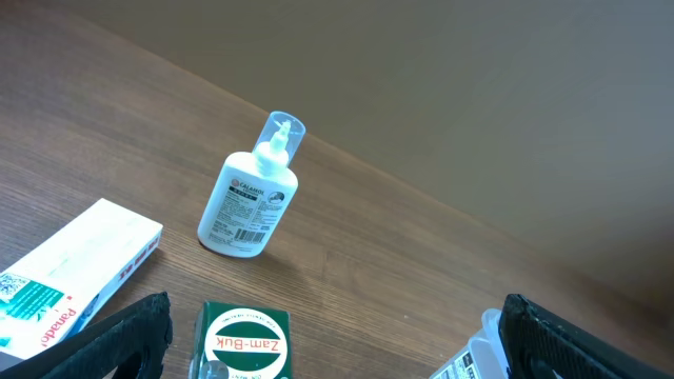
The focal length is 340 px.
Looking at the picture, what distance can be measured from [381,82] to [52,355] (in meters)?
0.556

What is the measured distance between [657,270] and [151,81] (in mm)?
1082

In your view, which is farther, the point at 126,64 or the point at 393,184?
the point at 393,184

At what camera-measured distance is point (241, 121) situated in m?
0.524

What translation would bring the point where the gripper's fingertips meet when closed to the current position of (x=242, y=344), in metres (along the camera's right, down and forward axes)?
(-0.064, 0.070, 0.133)

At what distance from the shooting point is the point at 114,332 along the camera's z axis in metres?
0.072

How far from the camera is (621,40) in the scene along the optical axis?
51.4cm

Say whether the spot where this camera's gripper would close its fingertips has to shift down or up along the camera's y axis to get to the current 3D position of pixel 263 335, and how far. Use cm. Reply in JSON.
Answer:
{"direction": "down", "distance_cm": 6.9}

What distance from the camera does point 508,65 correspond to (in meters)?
0.541

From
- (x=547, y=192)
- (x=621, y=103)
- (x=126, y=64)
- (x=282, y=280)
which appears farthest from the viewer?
(x=547, y=192)

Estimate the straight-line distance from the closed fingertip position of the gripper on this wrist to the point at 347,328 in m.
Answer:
0.243

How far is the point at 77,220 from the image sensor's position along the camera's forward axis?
23.8 centimetres

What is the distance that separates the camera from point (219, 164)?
1.357 ft

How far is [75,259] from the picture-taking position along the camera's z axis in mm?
214

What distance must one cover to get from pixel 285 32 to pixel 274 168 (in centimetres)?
34.2

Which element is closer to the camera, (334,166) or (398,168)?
(334,166)

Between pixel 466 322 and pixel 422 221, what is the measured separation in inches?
7.53

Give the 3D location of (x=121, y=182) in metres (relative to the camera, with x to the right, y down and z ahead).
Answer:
(-0.203, -0.007, 0.317)

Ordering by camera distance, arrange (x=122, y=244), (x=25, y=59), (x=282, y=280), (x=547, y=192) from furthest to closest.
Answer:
(x=547, y=192) > (x=25, y=59) > (x=282, y=280) > (x=122, y=244)

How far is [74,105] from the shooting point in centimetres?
36.3

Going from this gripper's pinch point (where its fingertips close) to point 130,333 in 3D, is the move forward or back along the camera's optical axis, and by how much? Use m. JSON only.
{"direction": "back", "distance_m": 0.018}

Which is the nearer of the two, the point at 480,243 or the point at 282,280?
the point at 282,280

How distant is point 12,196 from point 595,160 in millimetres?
811

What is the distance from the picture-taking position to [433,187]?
0.670 metres

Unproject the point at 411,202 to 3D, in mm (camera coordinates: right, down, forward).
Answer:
(128, 22, 607)

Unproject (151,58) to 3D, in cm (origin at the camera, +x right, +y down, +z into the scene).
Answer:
(-29.3, -20.5, 52.9)

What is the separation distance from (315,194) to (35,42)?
390 millimetres
